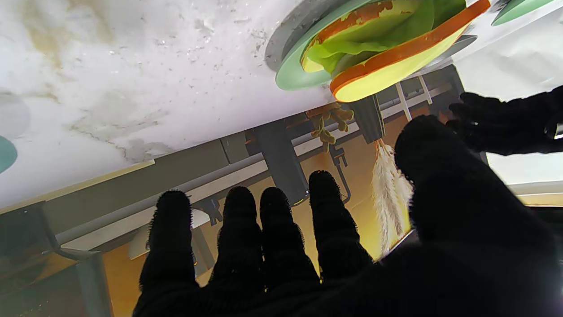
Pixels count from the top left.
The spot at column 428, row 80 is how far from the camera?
Roughly 37.4 inches.

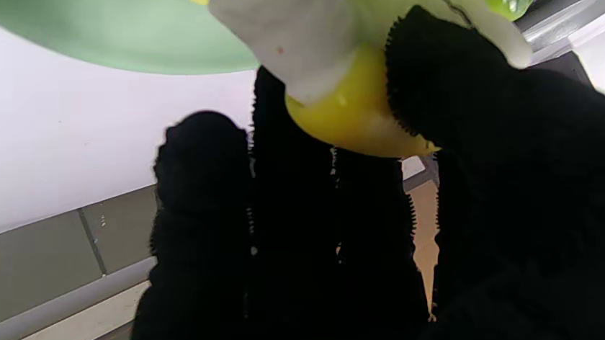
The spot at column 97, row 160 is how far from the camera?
Roughly 10.9 inches.

